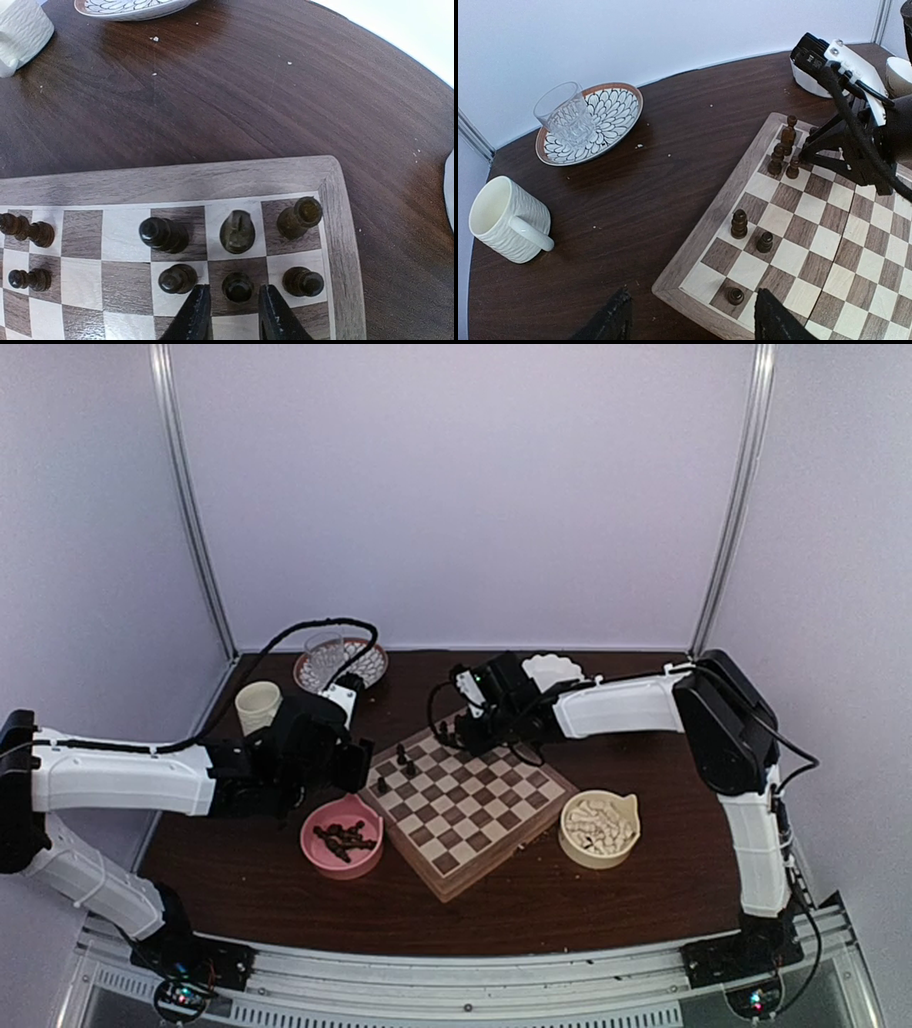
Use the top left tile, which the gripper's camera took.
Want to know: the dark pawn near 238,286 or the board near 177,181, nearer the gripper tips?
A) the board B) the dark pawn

B)

